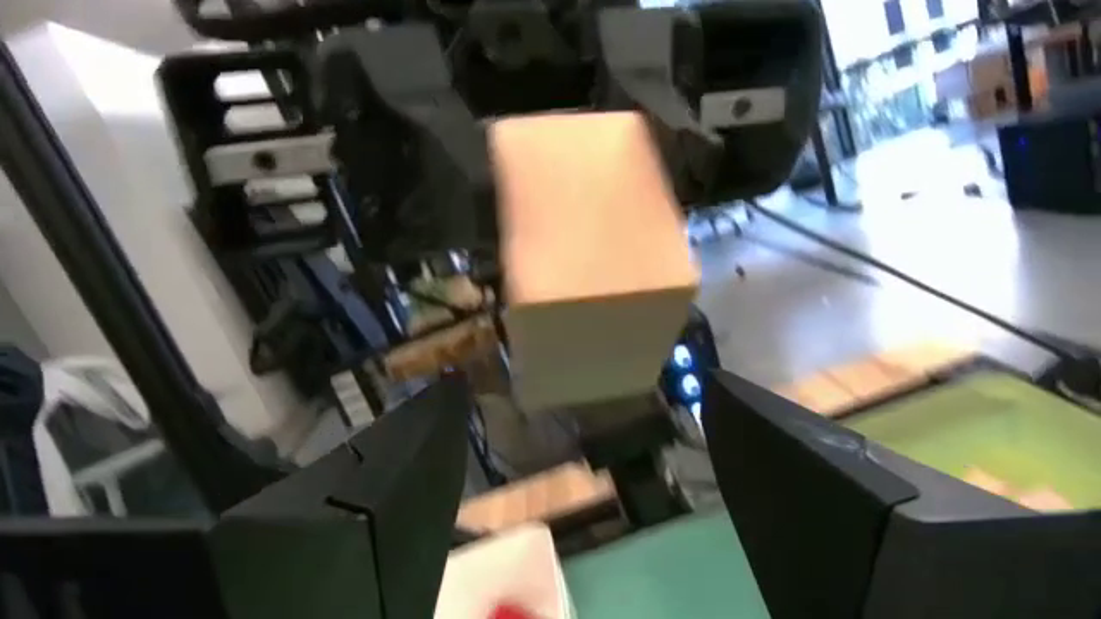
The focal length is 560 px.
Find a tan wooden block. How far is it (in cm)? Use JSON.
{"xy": [585, 241], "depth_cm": 9.5}
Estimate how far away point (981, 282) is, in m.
2.488
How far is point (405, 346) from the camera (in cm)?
169.6
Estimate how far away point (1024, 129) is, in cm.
279.9
